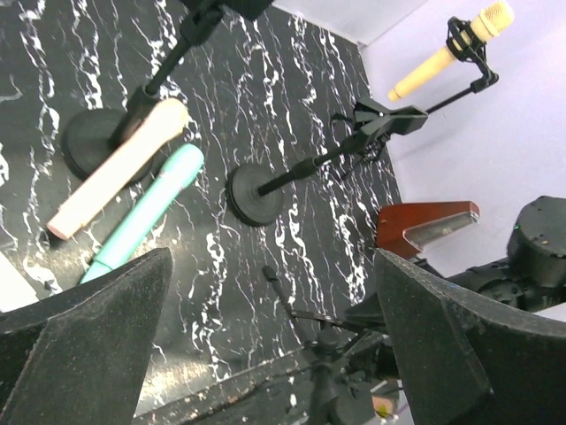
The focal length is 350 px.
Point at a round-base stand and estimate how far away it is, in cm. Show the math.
Pixel: (256, 210)
Opposite edges: (240, 166), (268, 223)
Apparent span = sqrt((268 - 240)^2 + (223 - 166)^2) = 64 px
Real span ≈ 10.4 cm
Distance = focal length * real span / apparent span = 350 * 10.4 / 64 = 56.9 cm
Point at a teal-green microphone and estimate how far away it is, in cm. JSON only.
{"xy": [181, 167], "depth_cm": 46.7}
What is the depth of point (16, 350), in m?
0.061
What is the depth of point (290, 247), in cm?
60.8
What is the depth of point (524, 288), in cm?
31.2
